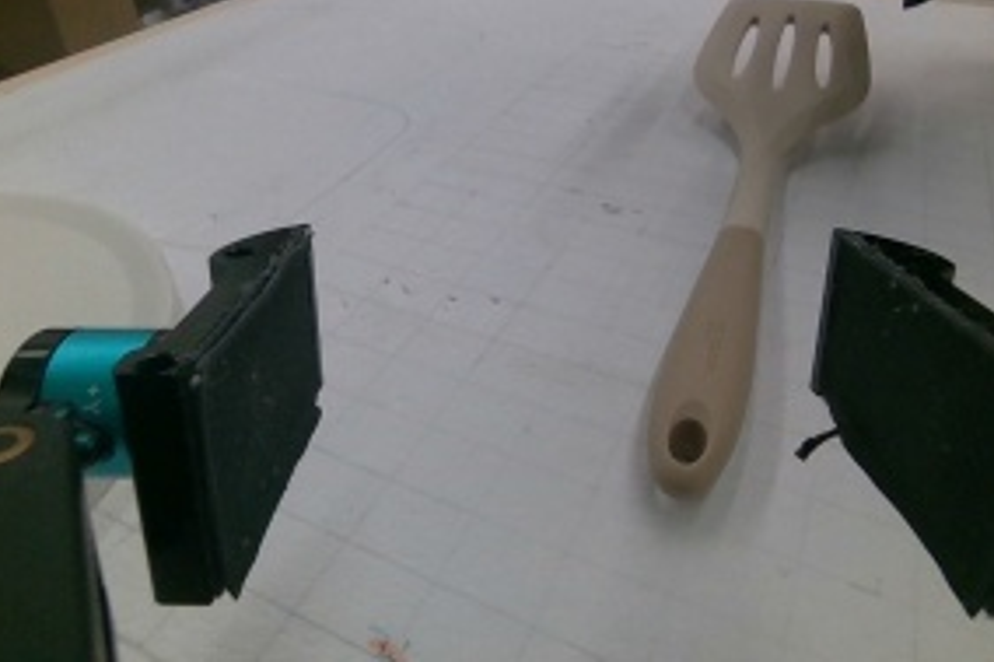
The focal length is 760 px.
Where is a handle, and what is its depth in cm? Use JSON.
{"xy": [701, 383], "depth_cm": 19.3}
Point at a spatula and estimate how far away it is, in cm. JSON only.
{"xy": [775, 99], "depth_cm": 34.0}
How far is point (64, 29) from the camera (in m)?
2.02
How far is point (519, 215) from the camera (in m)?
0.30
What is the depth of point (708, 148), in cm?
34.4
